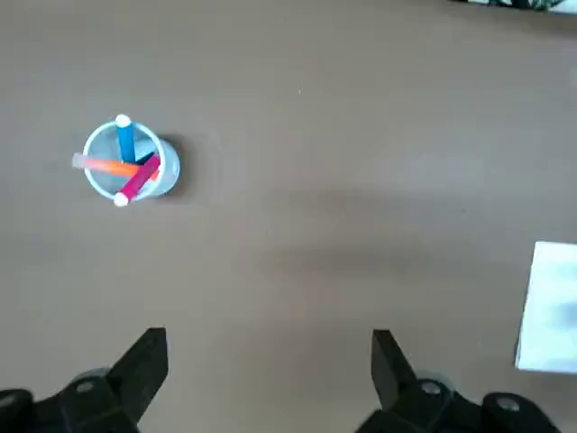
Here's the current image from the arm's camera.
Q1. Quick one: depth of the point at x=383, y=243? Tell me briefly.
A1. Roughly 53.3cm from the viewpoint.

Q2. Q: distance between the point at x=257, y=101 and the point at x=468, y=356? Tell me briefly.
A2. Around 52.2cm, point to point.

Q3. Determine the distance from the point at x=246, y=155 to the point at x=202, y=255. Tell me briefly.
A3. Somewhere around 16.0cm.

Q4. what is distance of the point at x=202, y=255 to the camera
Tell me briefly.
A4. It's roughly 51.4cm from the lens.

Q5. What's the distance to the point at x=357, y=82 from the camera position? Tell me briefly.
A5. Looks like 50.2cm.

Q6. what is distance of the point at x=468, y=356 to the camera
Tell me briefly.
A6. 56.7cm.

